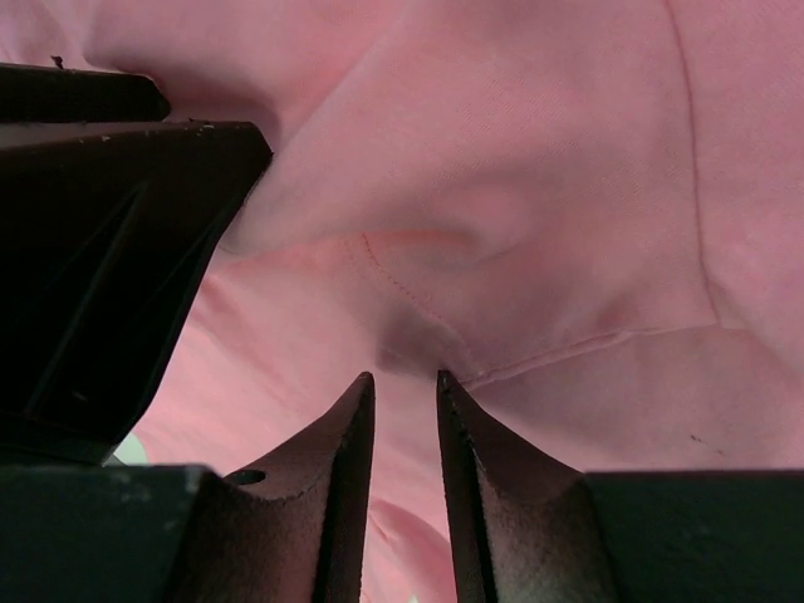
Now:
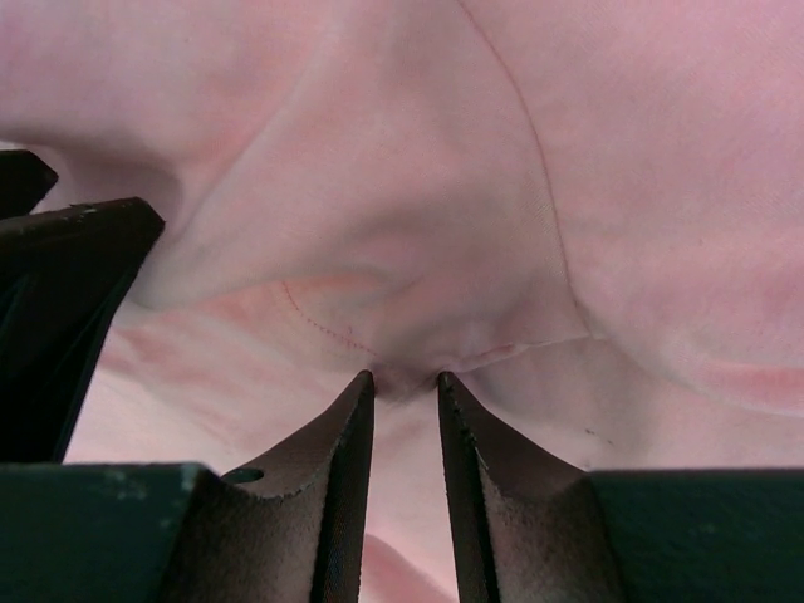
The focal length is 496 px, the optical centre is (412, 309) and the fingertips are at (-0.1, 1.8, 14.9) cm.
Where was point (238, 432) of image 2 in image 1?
[296, 397]
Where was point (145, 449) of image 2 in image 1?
[207, 405]
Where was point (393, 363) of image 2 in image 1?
[471, 341]
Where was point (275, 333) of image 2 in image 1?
[349, 291]
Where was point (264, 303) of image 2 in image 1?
[339, 256]
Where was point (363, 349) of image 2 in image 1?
[442, 320]
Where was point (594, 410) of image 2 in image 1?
[706, 413]
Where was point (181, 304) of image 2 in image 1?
[255, 252]
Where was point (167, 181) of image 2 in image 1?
[262, 112]
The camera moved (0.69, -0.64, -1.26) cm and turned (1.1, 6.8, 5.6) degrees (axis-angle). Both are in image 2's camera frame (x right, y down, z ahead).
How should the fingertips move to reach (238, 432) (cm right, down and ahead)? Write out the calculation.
In image 1: (296, 397)
Lens distortion: small
Without the rotation = (296, 397) rotated by (-1.1, -6.8, -5.6) degrees = (241, 424)
Disparity in y = 424 - 432 = -8 px, too small to triangulate
Estimated depth ≈ 18.8 cm
Right of the camera = (x - centre x) * depth / focal length = (238 - 412) * 18.8 / 496 = -6.6 cm
Down from the camera = (y - centre y) * depth / focal length = (432 - 309) * 18.8 / 496 = 4.7 cm
From the fingertips = (right, down, depth) - fingertips = (-6.6, 4.7, 18.8) - (-0.1, 1.8, 14.9) = (-6.5, 2.9, 3.9) cm
Between the fingers? no
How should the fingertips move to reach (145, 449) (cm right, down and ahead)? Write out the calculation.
In image 1: (207, 405)
Lens distortion: small
Without the rotation = (207, 405) rotated by (-1.1, -6.8, -5.6) degrees = (145, 445)
Disparity in y = 445 - 449 = -4 px, too small to triangulate
Estimated depth ≈ 21.5 cm
Right of the camera = (x - centre x) * depth / focal length = (145 - 412) * 21.5 / 496 = -11.6 cm
Down from the camera = (y - centre y) * depth / focal length = (449 - 309) * 21.5 / 496 = 6.1 cm
From the fingertips = (right, down, depth) - fingertips = (-11.6, 6.1, 21.5) - (-0.1, 1.8, 14.9) = (-11.5, 4.3, 6.6) cm
Between the fingers? no
